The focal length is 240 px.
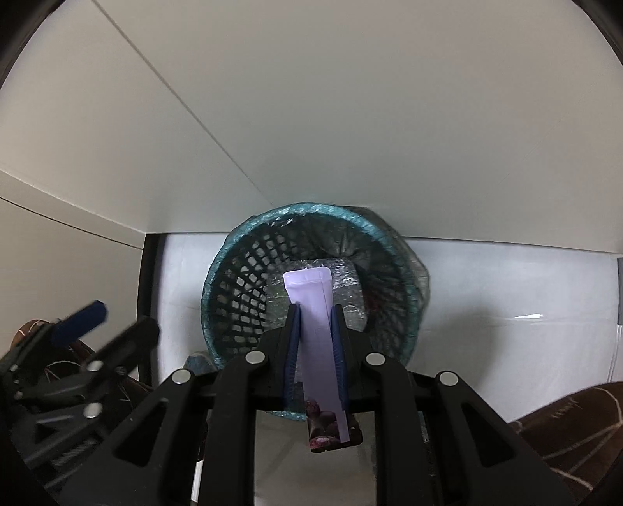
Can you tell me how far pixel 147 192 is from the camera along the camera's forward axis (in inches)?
10.64

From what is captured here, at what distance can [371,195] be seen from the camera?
10.34 inches

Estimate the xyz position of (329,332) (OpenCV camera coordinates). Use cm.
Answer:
(0.6, 4.2, 12.3)

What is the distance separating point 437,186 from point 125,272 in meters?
0.67

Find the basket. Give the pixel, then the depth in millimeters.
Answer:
(304, 206), 296 millimeters

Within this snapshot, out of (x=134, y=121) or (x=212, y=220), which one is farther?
(x=212, y=220)

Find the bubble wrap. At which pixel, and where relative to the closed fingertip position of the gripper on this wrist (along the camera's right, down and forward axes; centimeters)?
(344, 280), offset (4.7, 1.2, 29.4)

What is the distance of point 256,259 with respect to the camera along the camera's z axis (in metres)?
0.37

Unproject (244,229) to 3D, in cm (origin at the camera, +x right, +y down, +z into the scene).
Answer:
(-9.6, -3.2, 30.6)

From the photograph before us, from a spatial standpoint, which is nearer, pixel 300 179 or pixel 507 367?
pixel 300 179

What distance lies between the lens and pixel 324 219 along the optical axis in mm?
304

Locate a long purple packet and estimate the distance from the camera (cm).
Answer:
(314,295), 13.2 cm

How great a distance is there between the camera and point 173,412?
0.154 ft

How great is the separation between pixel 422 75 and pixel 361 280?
1.247 ft

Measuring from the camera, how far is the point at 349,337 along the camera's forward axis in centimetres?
9.5

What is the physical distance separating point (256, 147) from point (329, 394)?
7.33 inches

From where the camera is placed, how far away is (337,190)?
0.844 feet

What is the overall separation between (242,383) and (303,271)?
0.09m

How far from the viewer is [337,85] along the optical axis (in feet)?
0.37

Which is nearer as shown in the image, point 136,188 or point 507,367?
point 136,188
